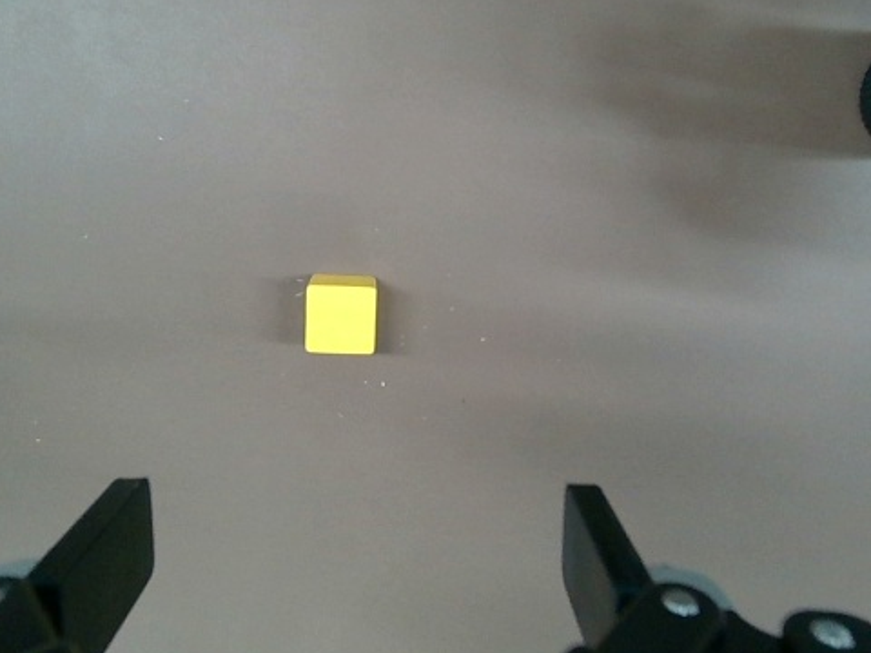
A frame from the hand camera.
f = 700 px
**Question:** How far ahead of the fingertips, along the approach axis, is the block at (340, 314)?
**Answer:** Roughly 0.337 m.

